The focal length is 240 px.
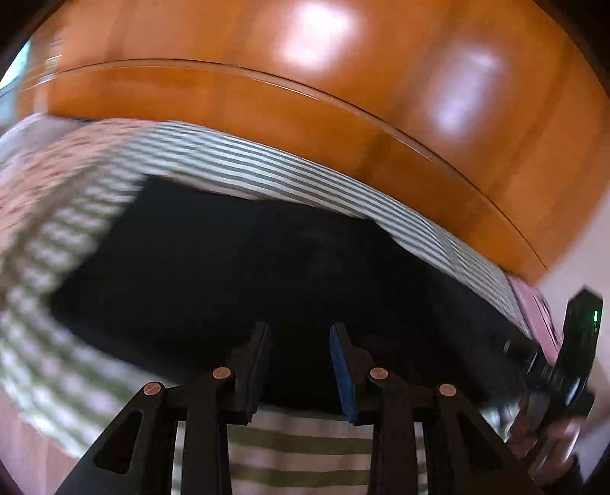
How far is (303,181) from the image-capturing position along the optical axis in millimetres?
421

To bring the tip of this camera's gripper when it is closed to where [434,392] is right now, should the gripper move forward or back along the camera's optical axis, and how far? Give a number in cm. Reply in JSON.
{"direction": "back", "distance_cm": 6.4}

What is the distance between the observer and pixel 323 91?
0.421m

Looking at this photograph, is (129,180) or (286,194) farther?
(286,194)

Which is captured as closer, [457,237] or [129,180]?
[129,180]

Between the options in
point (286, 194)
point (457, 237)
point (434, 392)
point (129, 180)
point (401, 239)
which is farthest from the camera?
point (457, 237)

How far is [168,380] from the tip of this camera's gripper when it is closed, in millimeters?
112

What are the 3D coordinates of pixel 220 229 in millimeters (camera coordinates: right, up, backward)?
(-90, 38, -250)

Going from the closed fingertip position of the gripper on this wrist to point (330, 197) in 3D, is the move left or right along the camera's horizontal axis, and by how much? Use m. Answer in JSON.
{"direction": "right", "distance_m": 0.054}

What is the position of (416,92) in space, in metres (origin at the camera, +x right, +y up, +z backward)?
(0.267, 0.398, -0.388)

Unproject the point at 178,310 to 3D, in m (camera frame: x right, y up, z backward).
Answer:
(-0.102, -0.039, -0.174)

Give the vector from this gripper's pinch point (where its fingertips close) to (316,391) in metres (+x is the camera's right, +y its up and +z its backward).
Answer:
(0.013, -0.072, -0.045)

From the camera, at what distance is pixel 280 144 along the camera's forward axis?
51.8 cm

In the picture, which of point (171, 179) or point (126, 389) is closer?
point (126, 389)

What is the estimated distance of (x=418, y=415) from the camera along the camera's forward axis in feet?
0.208

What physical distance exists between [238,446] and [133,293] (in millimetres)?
150

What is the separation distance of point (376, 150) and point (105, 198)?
0.561 metres

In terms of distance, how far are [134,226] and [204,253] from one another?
9.3cm

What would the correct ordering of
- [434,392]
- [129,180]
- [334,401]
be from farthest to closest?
[129,180] > [334,401] > [434,392]

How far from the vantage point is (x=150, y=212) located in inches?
9.05

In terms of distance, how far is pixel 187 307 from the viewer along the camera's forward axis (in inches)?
7.03

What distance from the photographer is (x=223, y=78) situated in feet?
1.302

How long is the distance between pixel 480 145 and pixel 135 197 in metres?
0.767

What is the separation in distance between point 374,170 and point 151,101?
2.052 ft

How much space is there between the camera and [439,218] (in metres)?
0.622

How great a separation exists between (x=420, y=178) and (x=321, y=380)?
1.885 ft

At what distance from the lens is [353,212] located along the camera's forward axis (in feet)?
1.352
